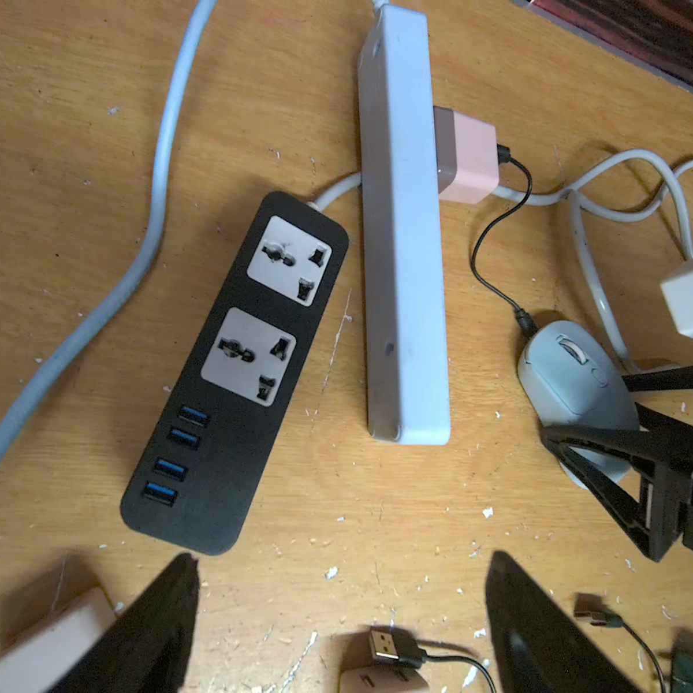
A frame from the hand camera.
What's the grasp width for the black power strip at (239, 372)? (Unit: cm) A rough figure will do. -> ~5 cm
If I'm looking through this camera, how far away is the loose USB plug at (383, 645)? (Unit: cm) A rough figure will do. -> ~20 cm
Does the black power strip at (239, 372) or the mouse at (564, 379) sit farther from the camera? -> the mouse
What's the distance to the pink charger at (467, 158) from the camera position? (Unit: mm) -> ~220 mm
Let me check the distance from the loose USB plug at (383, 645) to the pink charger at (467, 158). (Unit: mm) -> ~248 mm
